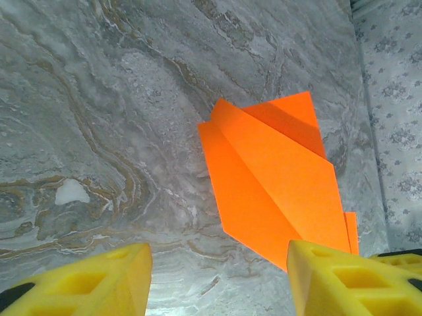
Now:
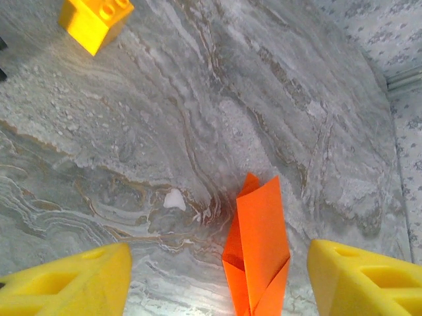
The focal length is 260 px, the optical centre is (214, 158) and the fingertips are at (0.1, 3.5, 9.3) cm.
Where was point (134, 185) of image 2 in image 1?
[2, 188]
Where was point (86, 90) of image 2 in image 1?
out of view
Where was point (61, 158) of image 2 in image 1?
out of view
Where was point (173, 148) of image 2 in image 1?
[58, 129]
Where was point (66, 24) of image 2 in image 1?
out of view
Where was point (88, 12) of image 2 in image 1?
out of view
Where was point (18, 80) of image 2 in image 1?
out of view
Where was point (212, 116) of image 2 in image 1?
[112, 77]
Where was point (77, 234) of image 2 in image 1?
out of view
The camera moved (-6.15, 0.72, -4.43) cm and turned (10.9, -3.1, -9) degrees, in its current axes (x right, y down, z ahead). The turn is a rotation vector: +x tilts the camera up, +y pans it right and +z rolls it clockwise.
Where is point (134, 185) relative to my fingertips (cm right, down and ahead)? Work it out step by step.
Match in image 1: (2, 188)
Lens distortion: small
Corrected for the turn = (2, 188) rotated by (-10.9, 3.1, 9) degrees = (13, 205)
Shift in x = 13 - 134 = -121 px
Pixels from centre = 13 - 214 = -201 px
Depth = (focal length * move right - pixels from centre * move ahead) / shift = (260 * (-6.15) - (-201) * (-4.43)) / (-121) = (-1599 - 890.43) / (-121) = -2489.43 / (-121) = 20.6 cm
Right of the camera = (x - centre x) * depth / focal length = (134 - 214) * 20.6 / 260 = -6.3 cm
Down from the camera = (y - centre y) * depth / focal length = (185 - 158) * 20.6 / 260 = 2.1 cm
From the fingertips = (right, down, depth) - fingertips = (-6.3, 2.1, 20.6) - (0.1, 3.5, 9.3) = (-6.4, -1.4, 11.3) cm
Would closing now pinch that exact spot? no
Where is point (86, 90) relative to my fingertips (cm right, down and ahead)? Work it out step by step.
Match in image 1: out of view, so can't triangulate
Depth ≈ 19.3 cm
Right of the camera = (x - centre x) * depth / focal length = (86 - 214) * 19.3 / 260 = -9.5 cm
Down from the camera = (y - centre y) * depth / focal length = (90 - 158) * 19.3 / 260 = -5.0 cm
From the fingertips = (right, down, depth) - fingertips = (-9.5, -5.0, 19.3) - (0.1, 3.5, 9.3) = (-9.6, -8.5, 10.0) cm
Would closing now pinch that exact spot? no
